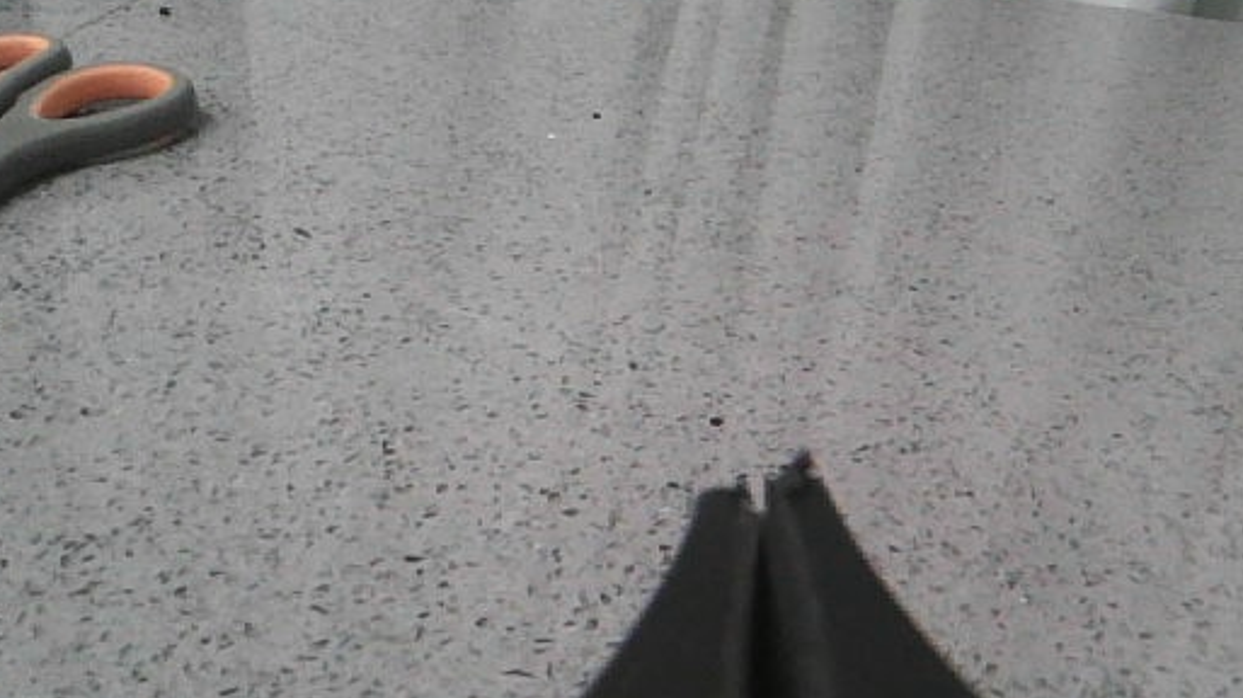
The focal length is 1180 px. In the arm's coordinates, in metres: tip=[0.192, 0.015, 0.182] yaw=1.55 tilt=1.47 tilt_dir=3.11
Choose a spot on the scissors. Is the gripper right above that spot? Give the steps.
Scissors: pixel (56, 115)
Going straight down, the gripper lands: below the image
Error right in the image ≈ -0.194 m
Error up in the image ≈ 0.236 m
Image right, in the arm's axes = (cos(yaw), sin(yaw)) = (cos(1.55), sin(1.55)) = (0.021, 1.000)
Image up, in the arm's axes = (-sin(yaw), cos(yaw)) = (-1.000, 0.021)
Move = error right × image right + error up × image up = -0.194 × (0.021, 1.000) + 0.236 × (-1.000, 0.021) = (-0.240, -0.189) m
Goal = tip + move = (0.192, 0.015) + (-0.240, -0.189) = (-0.048, -0.174) m
Length of the move = √((-0.240)² + (-0.189)²) = 0.305 m
Lined up (within 0.02 m)? 0.305 ≥ 0.02, so no
